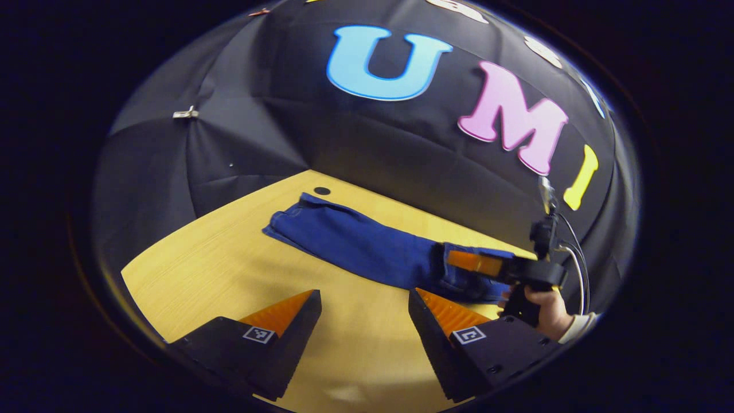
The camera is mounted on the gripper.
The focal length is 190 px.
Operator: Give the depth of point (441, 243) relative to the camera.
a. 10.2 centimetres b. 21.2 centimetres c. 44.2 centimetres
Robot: c
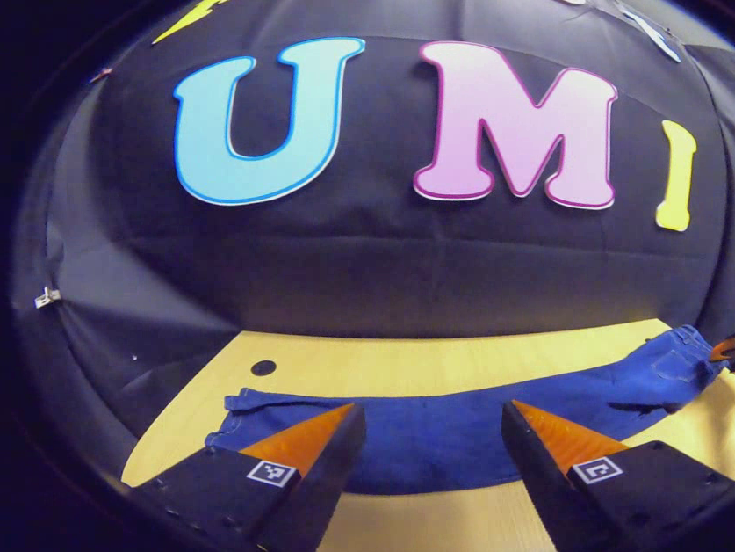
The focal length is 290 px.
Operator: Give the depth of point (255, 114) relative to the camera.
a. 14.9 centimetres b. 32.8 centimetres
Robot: b
